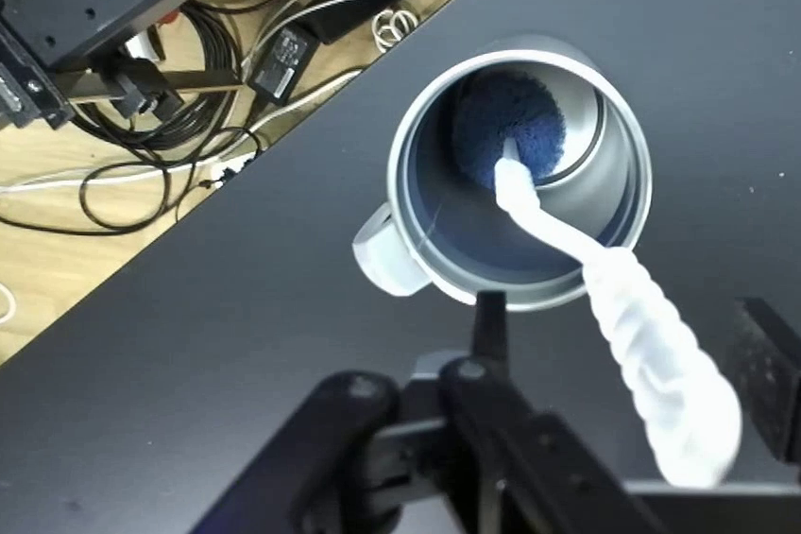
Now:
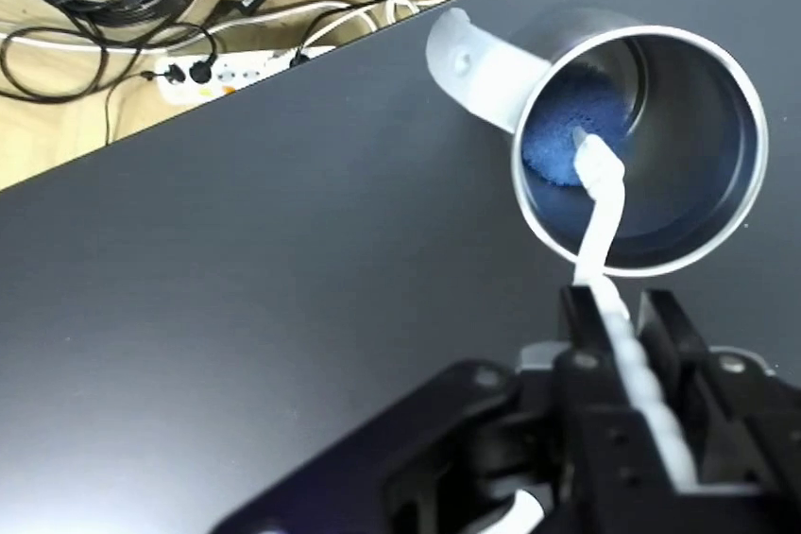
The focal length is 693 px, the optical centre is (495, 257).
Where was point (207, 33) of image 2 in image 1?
[249, 132]
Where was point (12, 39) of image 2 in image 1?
[88, 182]
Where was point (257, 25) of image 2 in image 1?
[293, 113]
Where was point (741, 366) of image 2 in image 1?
on the gripper
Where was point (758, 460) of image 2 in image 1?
on the gripper
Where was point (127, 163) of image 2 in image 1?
[162, 264]
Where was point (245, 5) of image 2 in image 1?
[276, 97]
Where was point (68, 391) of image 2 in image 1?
[162, 492]
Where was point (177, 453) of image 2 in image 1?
hidden
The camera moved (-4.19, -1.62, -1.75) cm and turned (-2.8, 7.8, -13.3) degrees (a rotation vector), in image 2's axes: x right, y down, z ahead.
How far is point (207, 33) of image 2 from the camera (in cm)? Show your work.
In image 1: (249, 132)
Lens distortion: small
Without the rotation = (249, 132) rotated by (2.8, -7.8, 13.3) degrees = (177, 20)
Shift in x = 177 - 207 = -30 px
Pixels from centre = 177 - 495 = -318 px
Depth = (focal length * move right - pixels from centre * move ahead) / shift = (693 * (-4.19) - (-318) * (-1.75)) / (-30) = (-2903.67 - 556.5) / (-30) = -3460.17 / (-30) = 115.3 cm
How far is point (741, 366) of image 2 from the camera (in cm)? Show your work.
In image 1: it moves with the camera, so can't triangulate
Depth by eye: about 12.9 cm
